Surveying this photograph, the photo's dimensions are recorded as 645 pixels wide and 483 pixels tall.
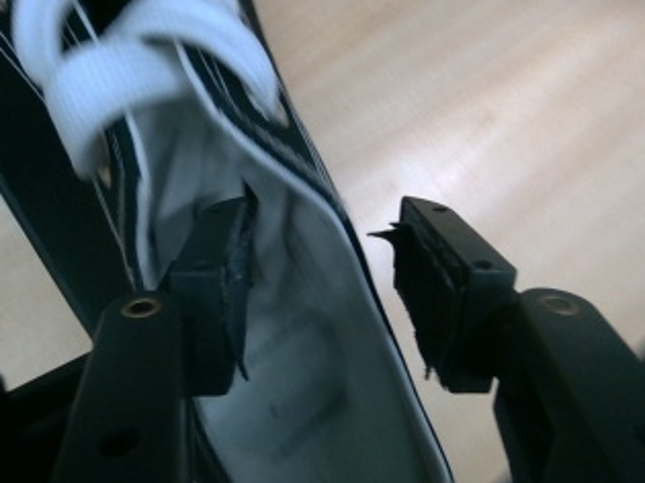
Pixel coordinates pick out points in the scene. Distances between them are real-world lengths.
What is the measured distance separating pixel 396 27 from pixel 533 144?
7.1 centimetres

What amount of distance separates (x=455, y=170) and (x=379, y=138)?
0.033 meters

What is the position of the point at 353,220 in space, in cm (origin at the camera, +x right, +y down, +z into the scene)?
(1.0, -0.8, 15.9)

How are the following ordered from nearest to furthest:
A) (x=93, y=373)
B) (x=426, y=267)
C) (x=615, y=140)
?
(x=93, y=373) < (x=426, y=267) < (x=615, y=140)

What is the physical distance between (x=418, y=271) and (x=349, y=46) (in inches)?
3.77

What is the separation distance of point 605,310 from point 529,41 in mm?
115

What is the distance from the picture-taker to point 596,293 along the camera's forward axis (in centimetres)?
19.4

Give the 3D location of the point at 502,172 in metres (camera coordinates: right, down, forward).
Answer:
(0.069, -0.027, 0.177)

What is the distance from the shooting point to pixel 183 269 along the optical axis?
2.94 inches

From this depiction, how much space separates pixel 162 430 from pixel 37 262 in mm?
104

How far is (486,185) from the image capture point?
0.175m

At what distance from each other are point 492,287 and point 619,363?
0.82 inches

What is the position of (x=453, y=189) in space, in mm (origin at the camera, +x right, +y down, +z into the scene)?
(49, -20, 171)

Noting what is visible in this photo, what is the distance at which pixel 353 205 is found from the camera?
158mm

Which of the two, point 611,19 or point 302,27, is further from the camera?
point 611,19

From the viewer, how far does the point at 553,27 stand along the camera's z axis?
180mm

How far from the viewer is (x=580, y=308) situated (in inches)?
2.97

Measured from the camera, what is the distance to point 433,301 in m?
0.089

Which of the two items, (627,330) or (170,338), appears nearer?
(170,338)

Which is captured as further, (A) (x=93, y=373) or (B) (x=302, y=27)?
(B) (x=302, y=27)

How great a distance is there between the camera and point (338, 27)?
6.06 inches

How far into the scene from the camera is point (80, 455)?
0.047 metres

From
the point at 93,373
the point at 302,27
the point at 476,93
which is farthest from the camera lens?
the point at 476,93
